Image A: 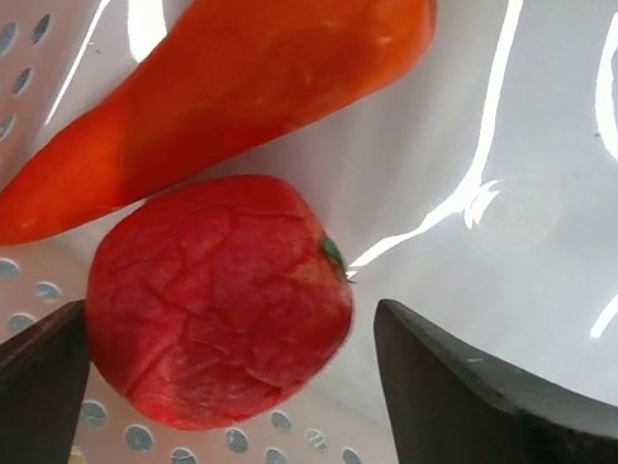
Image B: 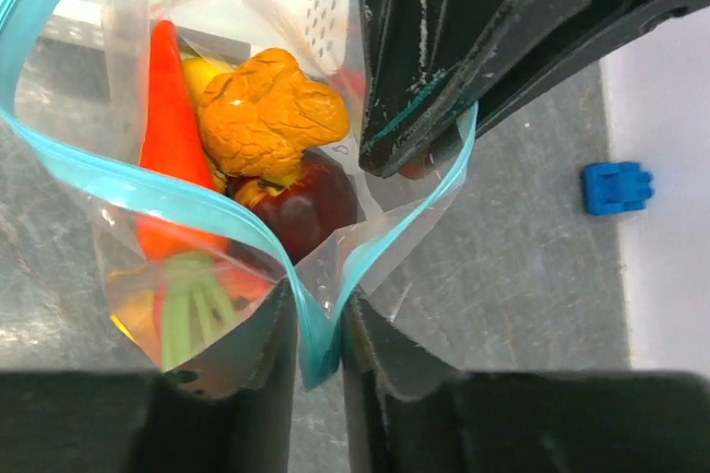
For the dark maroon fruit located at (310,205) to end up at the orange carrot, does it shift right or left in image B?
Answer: left
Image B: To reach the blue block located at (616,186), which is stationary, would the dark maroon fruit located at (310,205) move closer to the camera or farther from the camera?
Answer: farther
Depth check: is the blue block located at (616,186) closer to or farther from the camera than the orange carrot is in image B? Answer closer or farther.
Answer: farther
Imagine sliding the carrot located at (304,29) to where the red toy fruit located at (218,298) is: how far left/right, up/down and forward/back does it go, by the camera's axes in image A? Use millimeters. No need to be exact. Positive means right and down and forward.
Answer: [-18, 54, 8]
